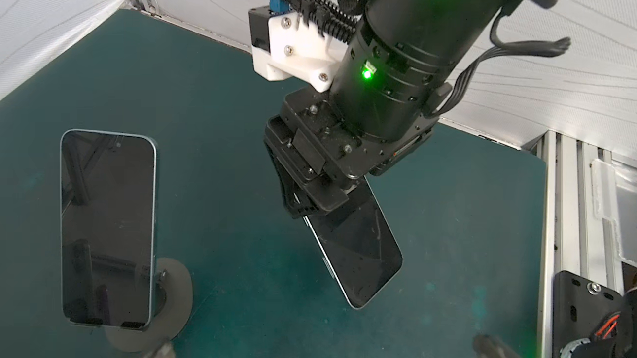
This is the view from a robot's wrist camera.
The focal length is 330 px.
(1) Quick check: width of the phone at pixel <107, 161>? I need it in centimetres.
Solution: approximately 7.0 centimetres
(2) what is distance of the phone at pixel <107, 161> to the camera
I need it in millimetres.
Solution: approximately 247 millimetres
